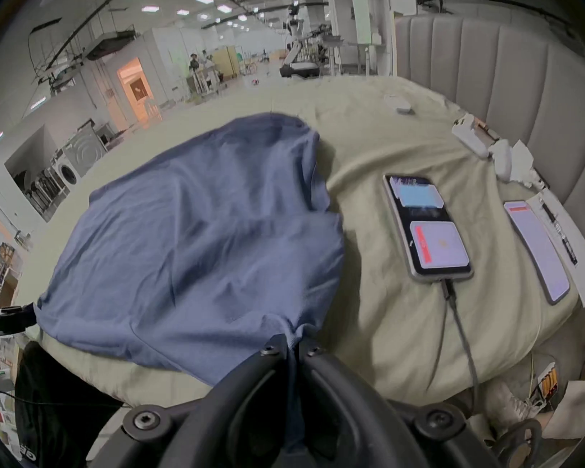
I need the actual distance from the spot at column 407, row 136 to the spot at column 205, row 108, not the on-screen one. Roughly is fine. 81 cm.
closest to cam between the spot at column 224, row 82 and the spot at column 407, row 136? The spot at column 407, row 136.
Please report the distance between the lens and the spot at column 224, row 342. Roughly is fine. 14 cm.
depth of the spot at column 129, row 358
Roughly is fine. 15 cm.
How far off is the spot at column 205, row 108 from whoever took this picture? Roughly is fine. 74 cm.
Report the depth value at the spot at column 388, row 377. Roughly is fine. 12 cm.
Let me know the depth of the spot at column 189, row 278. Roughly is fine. 19 cm.
